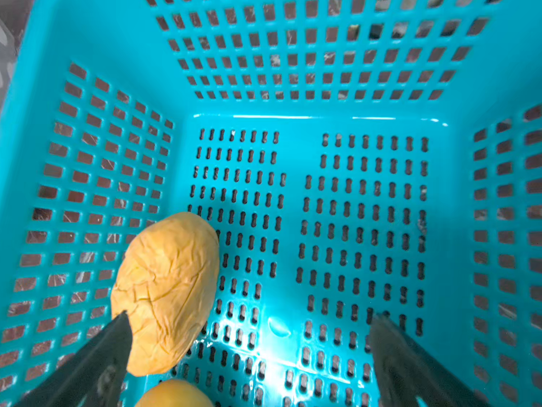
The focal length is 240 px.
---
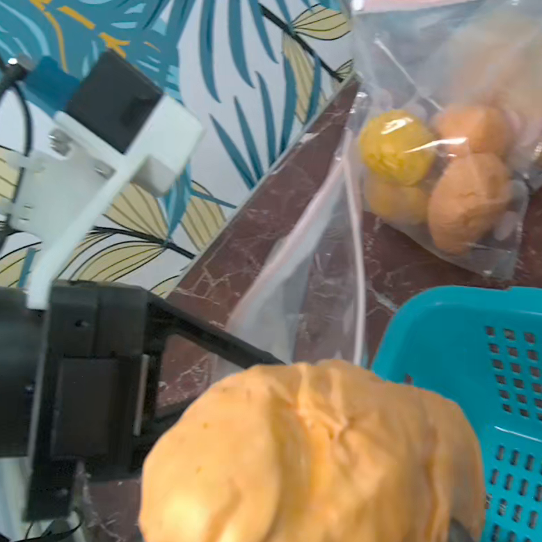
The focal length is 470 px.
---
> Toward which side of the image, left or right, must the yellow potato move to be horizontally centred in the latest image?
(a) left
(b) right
(a) left
